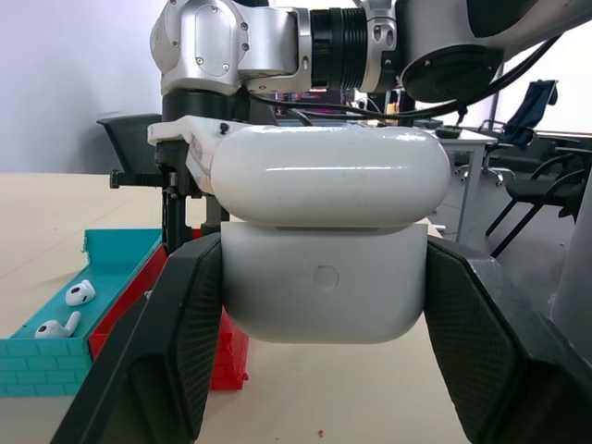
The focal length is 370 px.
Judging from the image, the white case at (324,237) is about forty-nine millimetres long.
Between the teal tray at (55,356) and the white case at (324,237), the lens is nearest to the white case.
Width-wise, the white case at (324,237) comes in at twenty-seven millimetres.
